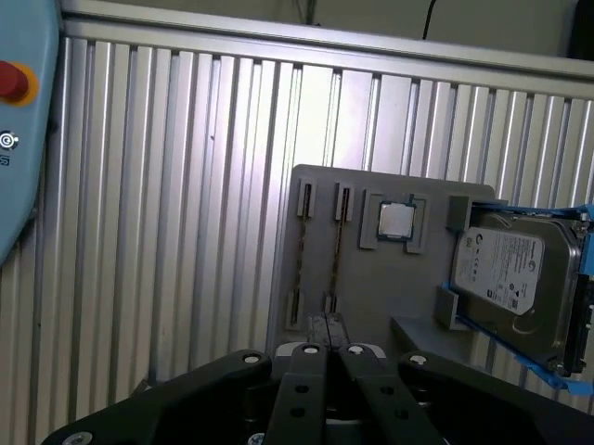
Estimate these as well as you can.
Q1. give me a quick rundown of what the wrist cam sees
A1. A gray fixture plate sits on a ribbed metal surface, holding two thin upright sticks, a small square chip and a hard drive in a blue-edged frame. The black gripper comes in from the bottom edge. Part of a blue panel with a red button shows at the upper left.

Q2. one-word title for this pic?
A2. Hardware

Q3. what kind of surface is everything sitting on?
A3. Ribbed metal table

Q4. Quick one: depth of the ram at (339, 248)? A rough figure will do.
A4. 36 cm

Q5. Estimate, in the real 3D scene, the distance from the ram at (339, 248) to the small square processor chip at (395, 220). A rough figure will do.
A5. 6 cm

